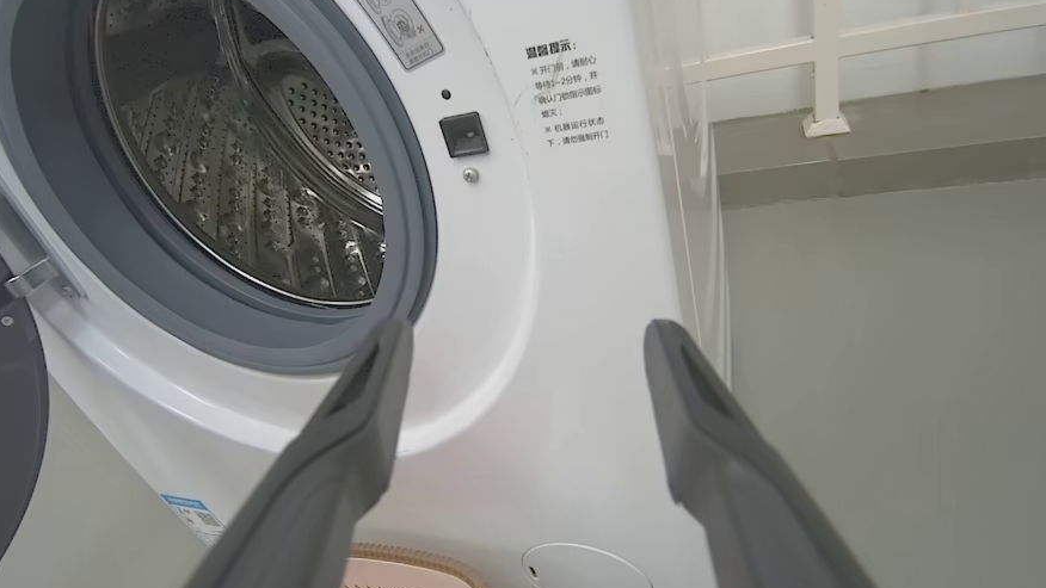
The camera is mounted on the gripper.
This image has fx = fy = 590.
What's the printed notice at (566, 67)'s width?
Around 0.029 metres

